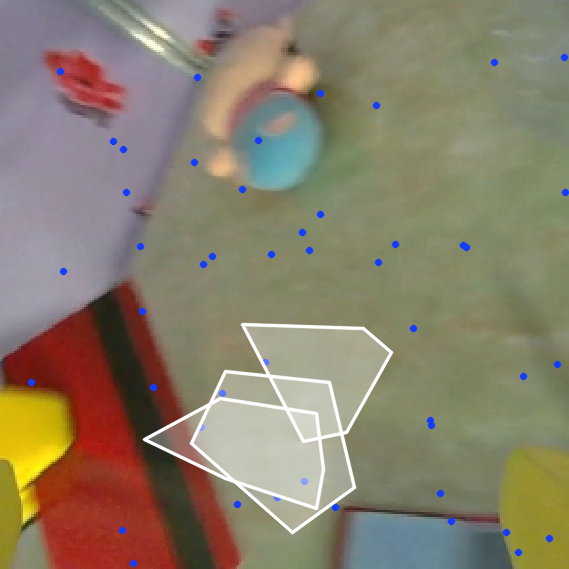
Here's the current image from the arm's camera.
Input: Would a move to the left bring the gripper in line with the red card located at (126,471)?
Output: yes
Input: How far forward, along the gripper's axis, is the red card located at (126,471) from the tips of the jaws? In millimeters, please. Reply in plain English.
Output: The red card located at (126,471) lies ahead of the gripper tips, along the gripper axis, by 55 mm.
